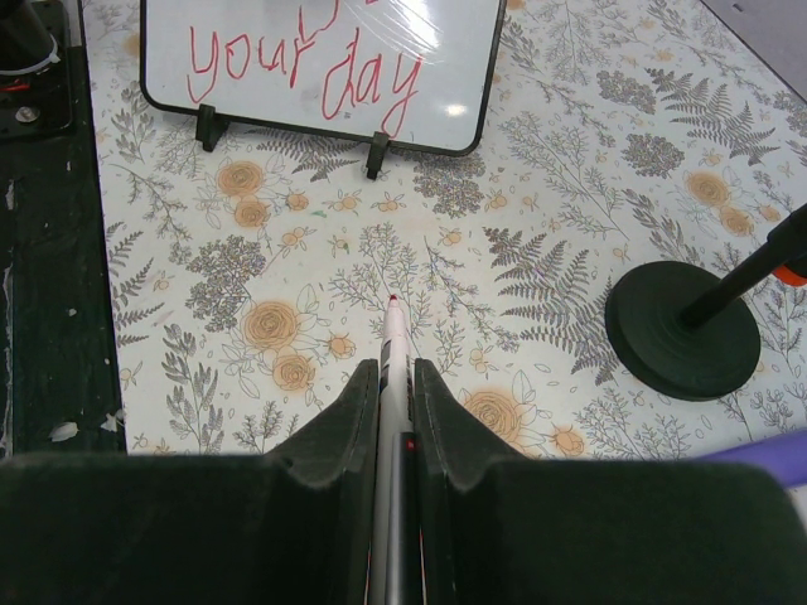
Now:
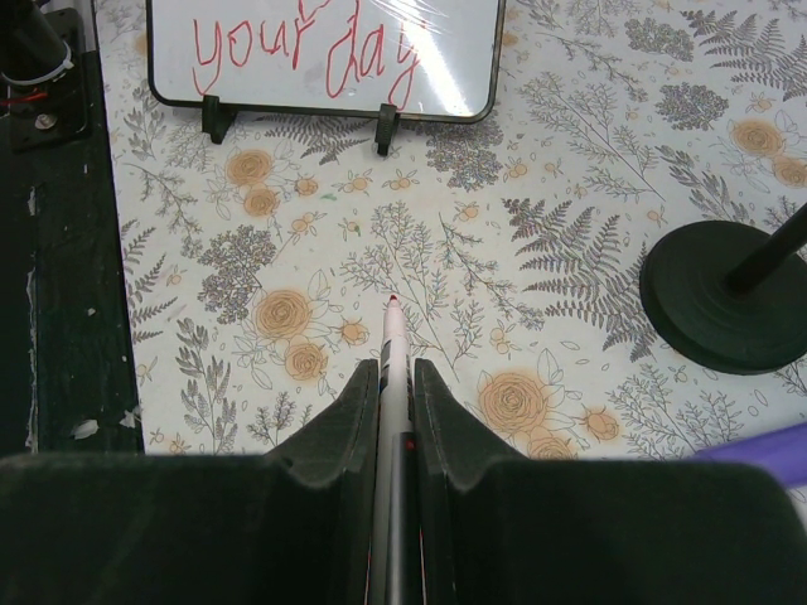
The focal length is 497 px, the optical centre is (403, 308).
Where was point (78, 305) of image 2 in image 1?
[58, 305]
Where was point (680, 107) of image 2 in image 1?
[643, 155]
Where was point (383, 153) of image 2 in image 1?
[373, 176]
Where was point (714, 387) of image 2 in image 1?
[667, 411]
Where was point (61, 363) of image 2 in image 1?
[39, 363]
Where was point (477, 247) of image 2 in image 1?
[459, 271]
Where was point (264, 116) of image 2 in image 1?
[256, 129]
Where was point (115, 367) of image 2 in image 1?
[97, 370]
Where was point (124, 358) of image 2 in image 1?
[106, 361]
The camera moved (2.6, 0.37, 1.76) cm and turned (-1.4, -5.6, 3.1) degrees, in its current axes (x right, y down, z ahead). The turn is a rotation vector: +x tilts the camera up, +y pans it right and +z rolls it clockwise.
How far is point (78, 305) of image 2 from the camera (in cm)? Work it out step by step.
Same point in image 1: (58, 305)
Lens distortion: small
Without the rotation = (58, 305) rotated by (1.4, 5.6, -3.1) degrees = (126, 310)
Parallax in x = 126 - 78 = 48 px
Pixels from centre = 126 - 403 = -277 px
Depth = (focal length * move right - pixels from centre * move ahead) / parallax = (497 * 2.6 - (-277) * 1.76) / 48 = (1292.2 - (-487.52)) / 48 = 1779.72 / 48 = 37.1 cm
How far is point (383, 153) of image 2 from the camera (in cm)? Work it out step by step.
Same point in image 1: (373, 176)
Lens distortion: small
Without the rotation = (373, 176) rotated by (1.4, 5.6, -3.1) degrees = (414, 164)
Parallax in x = 414 - 383 = 31 px
Pixels from centre = 414 - 403 = 11 px
Depth = (focal length * move right - pixels from centre * move ahead) / parallax = (497 * 2.6 - 11 * 1.76) / 31 = (1292.2 - 19.36) / 31 = 1272.84 / 31 = 41.1 cm
